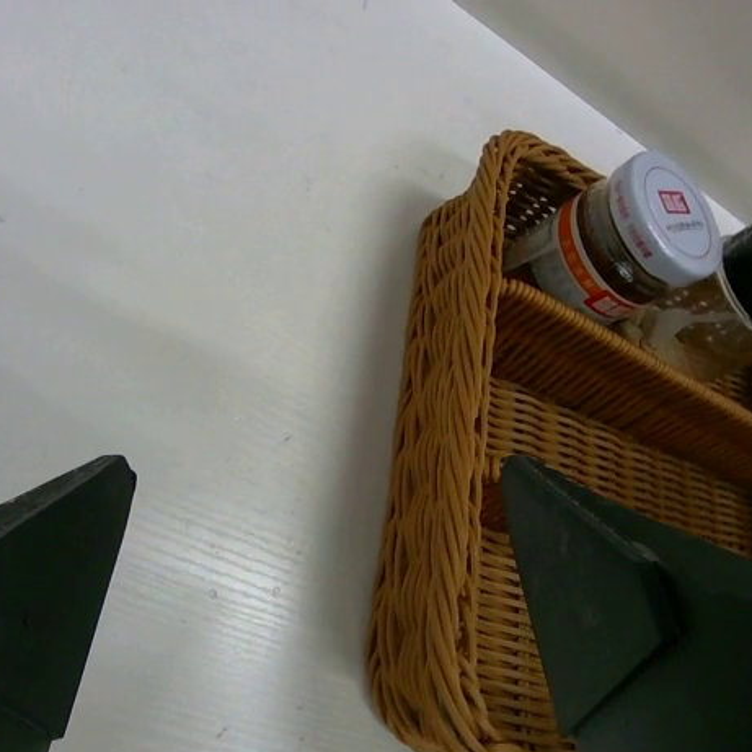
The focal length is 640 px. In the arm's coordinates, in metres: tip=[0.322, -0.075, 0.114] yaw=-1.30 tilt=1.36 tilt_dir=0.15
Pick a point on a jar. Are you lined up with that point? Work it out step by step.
Jar: at (640, 229)
Spot straight below the gripper: (188, 554)
Error right in the picture: about 0.144 m
Error up in the picture: about 0.125 m
Picture right, in the arm's axes = (cos(yaw), sin(yaw)) = (cos(-1.30), sin(-1.30)) = (0.267, -0.964)
Picture up, in the arm's axes = (-sin(yaw), cos(yaw)) = (0.964, 0.267)
Move = error right * picture right + error up * picture up = 0.144 * (0.267, -0.964) + 0.125 * (0.964, 0.267) = (0.159, -0.105) m
New position = tip + move = (0.322, -0.075) + (0.159, -0.105) = (0.481, -0.180) m
Length of the move = sqrt(0.159^2 + (-0.105)^2) = 0.191 m
Lined up (within 0.02 m)? 0.191 >= 0.02, so no
